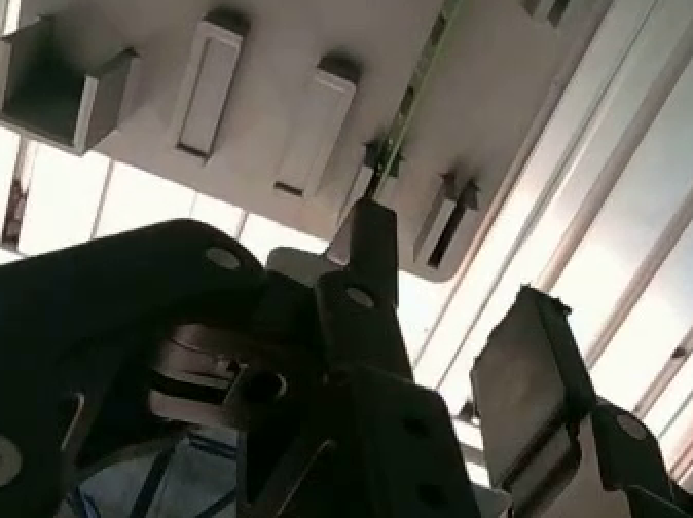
For this image, determine the depth of the spot at (75, 163).

37.4 centimetres

For this image, determine the depth of the spot at (171, 471).

150.0 centimetres

For this image, determine the depth of the spot at (233, 15).

33.2 centimetres

For this image, determine the depth of the spot at (385, 492).

8.0 centimetres

For this image, determine the depth of the spot at (311, 9).

32.7 centimetres

For this image, determine the depth of the spot at (418, 274).

35.1 centimetres

